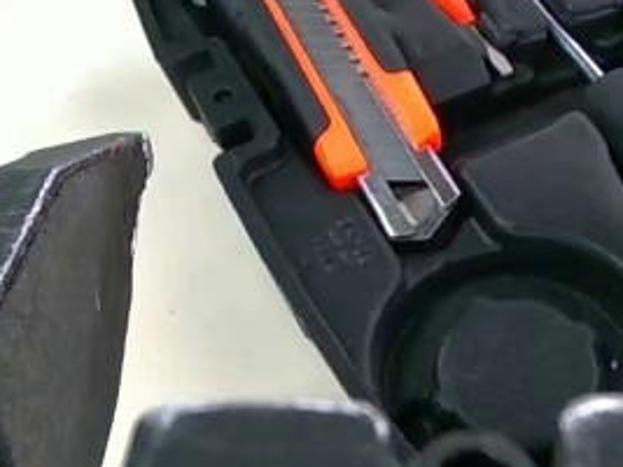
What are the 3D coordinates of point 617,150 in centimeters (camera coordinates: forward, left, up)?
(21.2, -7.2, 1.9)

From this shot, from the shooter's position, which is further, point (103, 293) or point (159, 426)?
point (103, 293)

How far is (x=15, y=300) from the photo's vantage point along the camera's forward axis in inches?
2.66

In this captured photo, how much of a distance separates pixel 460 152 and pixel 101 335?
0.499 feet

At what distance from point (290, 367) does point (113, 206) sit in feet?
0.404

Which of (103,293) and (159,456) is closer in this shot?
(159,456)

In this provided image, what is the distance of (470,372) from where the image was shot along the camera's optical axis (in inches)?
7.38

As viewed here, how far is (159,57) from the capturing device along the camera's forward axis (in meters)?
0.232

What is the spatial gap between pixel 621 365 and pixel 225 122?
0.103 metres

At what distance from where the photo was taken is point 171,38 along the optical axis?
23.8cm

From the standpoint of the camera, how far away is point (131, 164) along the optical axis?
105mm

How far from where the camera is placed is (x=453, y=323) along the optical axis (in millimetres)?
195

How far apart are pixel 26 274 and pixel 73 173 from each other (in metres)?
0.015

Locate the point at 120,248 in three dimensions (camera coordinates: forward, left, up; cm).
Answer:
(9.5, 1.9, -0.1)

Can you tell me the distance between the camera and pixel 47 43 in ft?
0.928

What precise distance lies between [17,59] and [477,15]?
0.138 metres

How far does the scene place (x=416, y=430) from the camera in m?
0.189

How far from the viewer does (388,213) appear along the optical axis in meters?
0.204

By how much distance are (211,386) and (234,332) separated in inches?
0.55

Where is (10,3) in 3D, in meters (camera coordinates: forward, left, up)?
(0.296, 0.096, 0.074)
